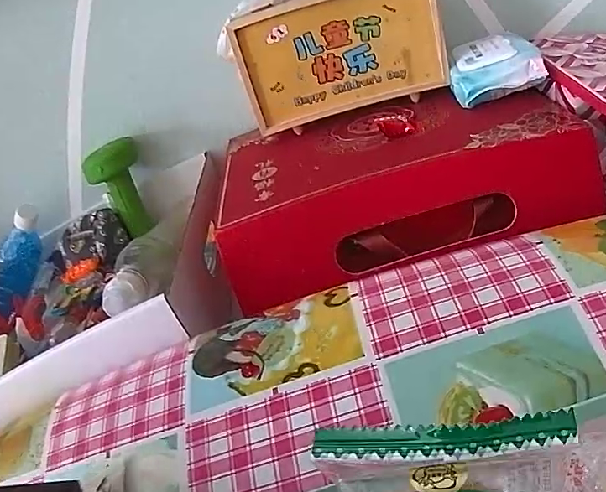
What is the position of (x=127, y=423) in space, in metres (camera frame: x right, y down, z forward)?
(-0.122, 0.108, 0.319)

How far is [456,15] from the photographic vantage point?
57.4 centimetres

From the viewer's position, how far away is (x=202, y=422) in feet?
0.975

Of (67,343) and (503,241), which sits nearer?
(503,241)

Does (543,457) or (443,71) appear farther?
(443,71)

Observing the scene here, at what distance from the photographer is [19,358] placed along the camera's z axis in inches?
21.72

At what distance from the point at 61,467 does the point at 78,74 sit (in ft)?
1.522

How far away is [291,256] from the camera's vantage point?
0.420m

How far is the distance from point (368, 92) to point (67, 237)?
0.385m

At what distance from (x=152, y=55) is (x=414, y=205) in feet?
1.253

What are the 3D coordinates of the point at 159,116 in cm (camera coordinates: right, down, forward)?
(-18.3, -16.8, 61.6)

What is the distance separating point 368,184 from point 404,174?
3.0cm

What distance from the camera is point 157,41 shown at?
22.49 inches

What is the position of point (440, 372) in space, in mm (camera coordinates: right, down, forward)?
(74, 68, 265)

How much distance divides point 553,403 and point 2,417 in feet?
1.468

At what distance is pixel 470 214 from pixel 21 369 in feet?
1.315

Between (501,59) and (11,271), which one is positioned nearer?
(501,59)

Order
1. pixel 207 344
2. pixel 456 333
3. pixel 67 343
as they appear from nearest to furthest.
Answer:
1. pixel 456 333
2. pixel 207 344
3. pixel 67 343

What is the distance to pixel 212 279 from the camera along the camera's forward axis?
0.481 metres

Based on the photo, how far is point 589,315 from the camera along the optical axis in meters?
0.258

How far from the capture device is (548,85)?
0.473 metres

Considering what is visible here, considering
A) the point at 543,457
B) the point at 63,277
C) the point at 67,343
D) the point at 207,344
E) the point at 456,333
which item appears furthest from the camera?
the point at 63,277

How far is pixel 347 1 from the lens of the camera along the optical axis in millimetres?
473
